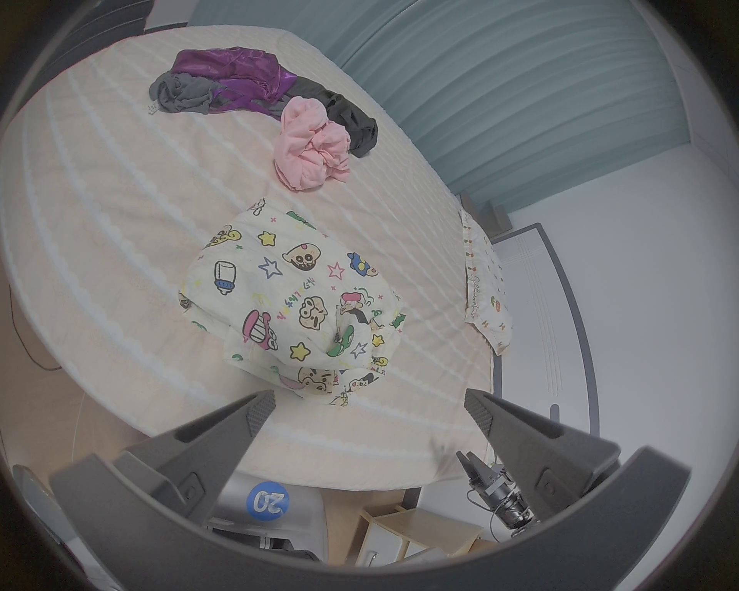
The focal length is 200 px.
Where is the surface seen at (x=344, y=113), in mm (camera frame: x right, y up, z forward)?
(-55, 425, 362)

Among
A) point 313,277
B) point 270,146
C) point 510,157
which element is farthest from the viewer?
point 510,157

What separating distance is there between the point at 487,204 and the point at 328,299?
175.5cm

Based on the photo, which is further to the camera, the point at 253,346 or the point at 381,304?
the point at 381,304

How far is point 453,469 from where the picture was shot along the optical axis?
43.1cm

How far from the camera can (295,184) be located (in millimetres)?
305

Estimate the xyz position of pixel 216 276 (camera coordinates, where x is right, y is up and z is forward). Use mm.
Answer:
(-153, 19, 170)

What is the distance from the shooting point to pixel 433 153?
1219 mm

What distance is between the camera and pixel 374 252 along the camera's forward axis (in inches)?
16.85

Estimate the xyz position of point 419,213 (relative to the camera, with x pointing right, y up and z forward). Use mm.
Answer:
(181, 290, 665)

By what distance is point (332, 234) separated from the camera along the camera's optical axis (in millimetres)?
359

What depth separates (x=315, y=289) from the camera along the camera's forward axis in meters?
0.263

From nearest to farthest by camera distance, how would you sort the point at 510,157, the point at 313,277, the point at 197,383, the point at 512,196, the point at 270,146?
the point at 197,383
the point at 313,277
the point at 270,146
the point at 510,157
the point at 512,196

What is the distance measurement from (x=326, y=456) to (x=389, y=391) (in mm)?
164

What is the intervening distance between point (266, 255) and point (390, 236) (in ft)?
1.111

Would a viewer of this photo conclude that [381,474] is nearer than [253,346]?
No

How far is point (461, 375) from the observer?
1.857ft

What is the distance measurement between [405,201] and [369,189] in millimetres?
176

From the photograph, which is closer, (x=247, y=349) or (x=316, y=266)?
(x=247, y=349)

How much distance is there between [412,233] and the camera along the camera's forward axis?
57.9 cm

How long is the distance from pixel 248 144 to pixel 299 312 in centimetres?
32.9

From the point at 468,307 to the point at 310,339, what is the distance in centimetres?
65.6

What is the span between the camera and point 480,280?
766 millimetres
